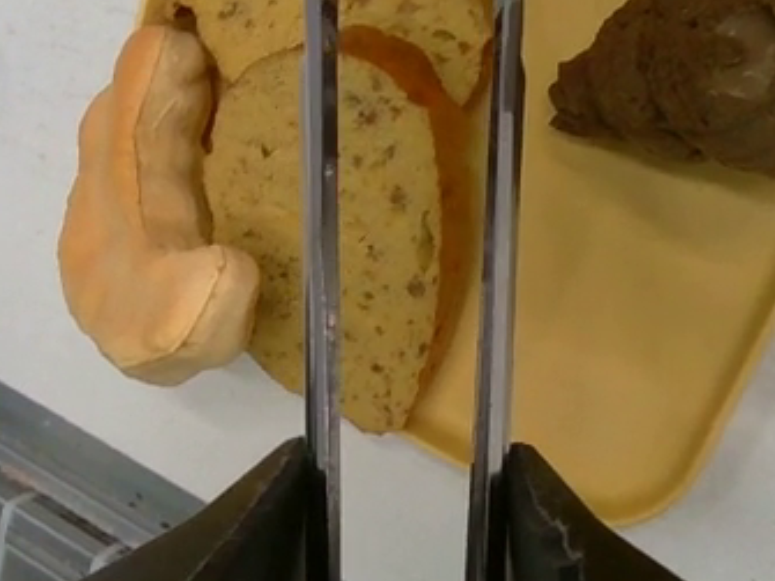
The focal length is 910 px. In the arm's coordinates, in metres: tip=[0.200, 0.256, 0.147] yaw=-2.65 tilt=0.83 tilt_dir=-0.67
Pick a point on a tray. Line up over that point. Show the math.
Tray: at (660, 276)
Going straight down, the gripper lands at: (602, 364)
Error right in the image ≈ 0.016 m
Error up in the image ≈ 0.026 m
Image right, in the arm's axes = (cos(yaw), sin(yaw)) = (cos(-2.65), sin(-2.65)) = (-0.882, -0.472)
Image up, in the arm's axes = (-sin(yaw), cos(yaw)) = (0.472, -0.882)
Move = error right · image right + error up · image up = 0.016 · (-0.882, -0.472) + 0.026 · (0.472, -0.882) = (-0.002, -0.030) m
Goal = tip + move = (0.200, 0.256) + (-0.002, -0.030) = (0.198, 0.226) m
Distance to move = √((-0.002)² + (-0.030)²) = 0.030 m
Lined up already (within 0.02 m)? 0.030 ≥ 0.02, so no
